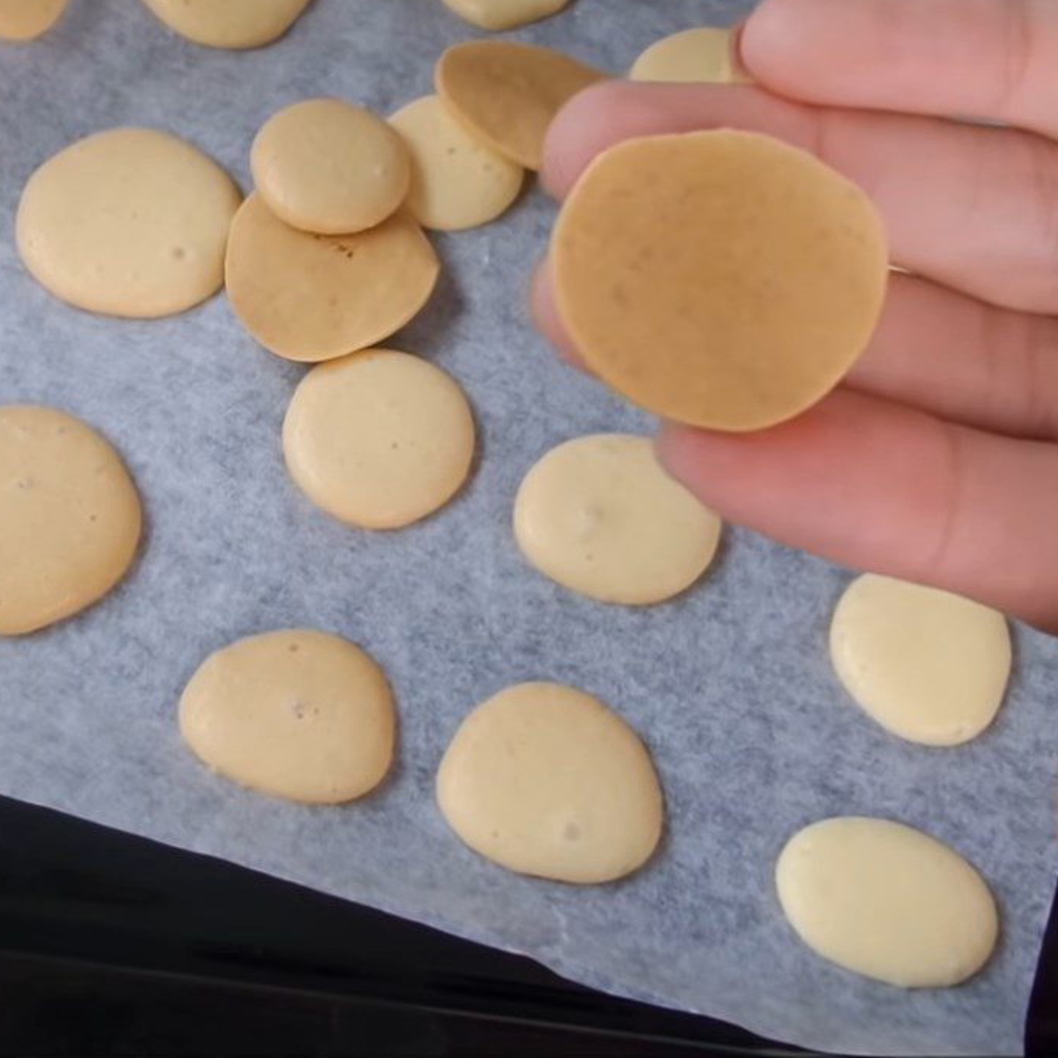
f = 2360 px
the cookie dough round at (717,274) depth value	29.2 centimetres
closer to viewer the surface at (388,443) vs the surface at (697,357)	the surface at (697,357)
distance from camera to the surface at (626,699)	36.0 centimetres
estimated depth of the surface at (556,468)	37.0 centimetres
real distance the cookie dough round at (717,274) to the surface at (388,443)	9.2 centimetres
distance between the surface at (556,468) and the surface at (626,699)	3.8 centimetres
